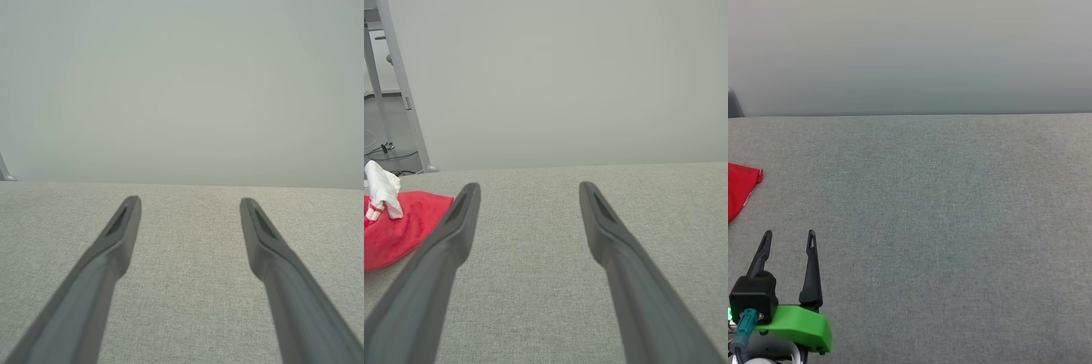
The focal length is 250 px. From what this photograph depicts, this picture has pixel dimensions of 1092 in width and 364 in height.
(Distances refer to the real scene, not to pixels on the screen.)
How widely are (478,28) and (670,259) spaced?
0.578 m

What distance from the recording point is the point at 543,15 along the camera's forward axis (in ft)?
1.726

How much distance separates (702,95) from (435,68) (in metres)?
0.662

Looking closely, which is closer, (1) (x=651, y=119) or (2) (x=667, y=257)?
(2) (x=667, y=257)

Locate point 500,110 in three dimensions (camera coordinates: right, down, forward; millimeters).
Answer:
(-122, -189, 640)

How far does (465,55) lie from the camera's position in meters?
0.564

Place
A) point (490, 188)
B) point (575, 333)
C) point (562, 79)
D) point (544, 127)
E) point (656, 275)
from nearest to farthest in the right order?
point (656, 275)
point (575, 333)
point (490, 188)
point (562, 79)
point (544, 127)

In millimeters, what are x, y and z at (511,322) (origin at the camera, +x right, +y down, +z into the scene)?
(-31, 126, 220)

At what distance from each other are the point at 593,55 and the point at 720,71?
0.303 m

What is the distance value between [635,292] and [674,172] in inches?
17.39

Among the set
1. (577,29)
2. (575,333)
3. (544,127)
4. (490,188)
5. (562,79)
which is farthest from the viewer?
(544,127)

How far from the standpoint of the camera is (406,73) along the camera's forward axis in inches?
22.89

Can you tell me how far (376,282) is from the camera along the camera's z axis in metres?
0.248

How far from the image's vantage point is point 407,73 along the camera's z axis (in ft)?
1.908

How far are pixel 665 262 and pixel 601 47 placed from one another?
488 mm

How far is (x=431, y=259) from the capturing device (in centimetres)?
6.6

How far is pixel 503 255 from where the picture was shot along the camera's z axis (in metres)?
0.280

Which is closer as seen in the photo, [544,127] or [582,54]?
[582,54]

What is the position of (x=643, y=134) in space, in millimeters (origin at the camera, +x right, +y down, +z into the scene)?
(258, -128, 685)

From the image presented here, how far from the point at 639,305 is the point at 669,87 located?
26.52 inches

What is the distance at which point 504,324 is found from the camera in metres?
0.218

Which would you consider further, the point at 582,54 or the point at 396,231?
the point at 582,54

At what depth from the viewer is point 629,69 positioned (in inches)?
23.37
